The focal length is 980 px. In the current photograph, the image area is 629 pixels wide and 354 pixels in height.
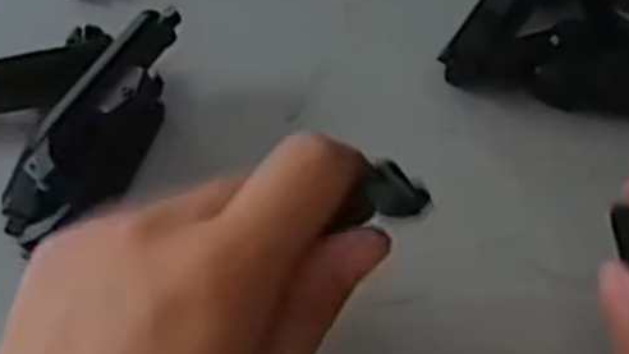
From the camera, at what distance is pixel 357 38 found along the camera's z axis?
1.189ft

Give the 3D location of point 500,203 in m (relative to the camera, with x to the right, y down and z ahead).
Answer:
(0.065, 0.009, 0.344)

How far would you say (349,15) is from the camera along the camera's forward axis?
0.367 meters

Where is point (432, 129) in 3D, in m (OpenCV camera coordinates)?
(0.042, -0.017, 0.350)

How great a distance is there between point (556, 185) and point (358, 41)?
0.290 ft

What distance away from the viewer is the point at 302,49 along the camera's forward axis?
1.182 feet

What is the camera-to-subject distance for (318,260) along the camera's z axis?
23.3cm

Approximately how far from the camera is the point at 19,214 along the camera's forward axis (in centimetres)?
31.4

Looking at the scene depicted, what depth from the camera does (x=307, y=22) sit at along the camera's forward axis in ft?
1.197

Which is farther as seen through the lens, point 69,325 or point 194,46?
point 194,46

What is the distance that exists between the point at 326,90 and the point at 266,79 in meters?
0.022

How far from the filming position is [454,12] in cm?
36.9

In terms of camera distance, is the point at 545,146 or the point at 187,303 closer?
the point at 187,303

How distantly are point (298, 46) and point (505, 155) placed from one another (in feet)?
0.279

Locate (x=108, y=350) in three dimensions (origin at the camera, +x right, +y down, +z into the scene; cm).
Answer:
(-4.6, 3.9, 22.1)

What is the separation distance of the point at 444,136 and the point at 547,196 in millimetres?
41

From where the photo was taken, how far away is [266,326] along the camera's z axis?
22.5 cm

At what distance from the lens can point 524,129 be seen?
350 millimetres

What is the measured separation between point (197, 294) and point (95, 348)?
2.8cm

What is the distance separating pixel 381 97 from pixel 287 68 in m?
0.036

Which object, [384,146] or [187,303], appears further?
[384,146]
